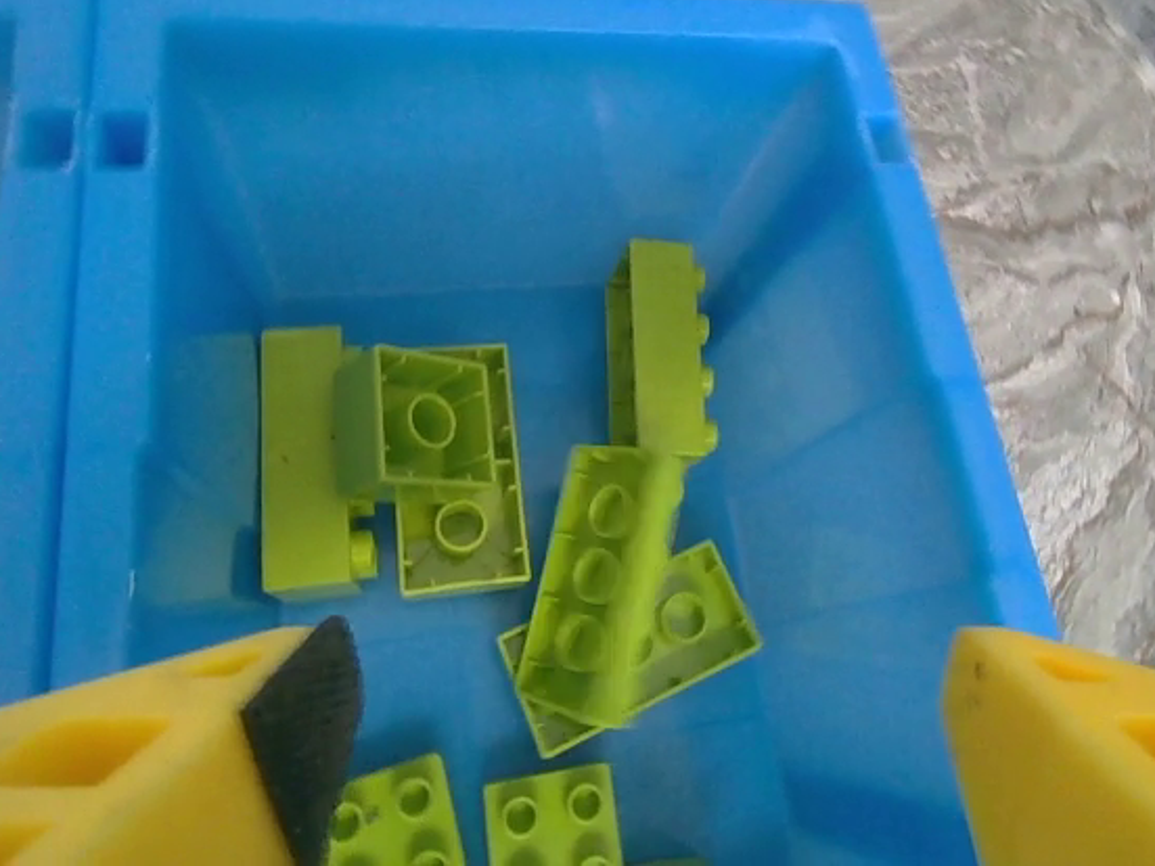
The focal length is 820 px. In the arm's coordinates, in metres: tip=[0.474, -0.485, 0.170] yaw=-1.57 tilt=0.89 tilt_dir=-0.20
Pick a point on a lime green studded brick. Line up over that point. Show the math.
Lime green studded brick: pixel (549, 818)
Where the gripper would land: (522, 703)
Offset right in the picture ≈ 0.008 m
Offset up in the picture ≈ -0.026 m
Picture right, in the arm's axes = (cos(yaw), sin(yaw)) = (cos(-1.57), sin(-1.57)) = (0.001, -1.000)
Picture up, in the arm's axes = (-sin(yaw), cos(yaw)) = (1.000, 0.001)
Move = offset right × picture right + offset up × picture up = 0.008 × (0.001, -1.000) + (-0.026) × (1.000, 0.001) = (-0.026, -0.008) m
Goal = tip + move = (0.474, -0.485) + (-0.026, -0.008) = (0.448, -0.493) m
Distance to move = √((-0.026)² + (-0.008)²) = 0.027 m
Lined up to begin with (within 0.02 m)? 0.027 ≥ 0.02, so no
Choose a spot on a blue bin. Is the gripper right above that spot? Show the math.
Blue bin: pixel (19, 13)
Where the gripper would land: (522, 703)
Offset right in the picture ≈ -0.101 m
Offset up in the picture ≈ 0.102 m
Picture right, in the arm's axes = (cos(yaw), sin(yaw)) = (cos(-1.57), sin(-1.57)) = (0.001, -1.000)
Picture up, in the arm's axes = (-sin(yaw), cos(yaw)) = (1.000, 0.001)
Move = offset right × picture right + offset up × picture up = -0.101 × (0.001, -1.000) + 0.102 × (1.000, 0.001) = (0.102, 0.101) m
Goal = tip + move = (0.474, -0.485) + (0.102, 0.101) = (0.576, -0.384) m
Distance to move = √(0.102² + 0.101²) = 0.144 m
Lined up (within 0.02 m)? 0.144 ≥ 0.02, so no
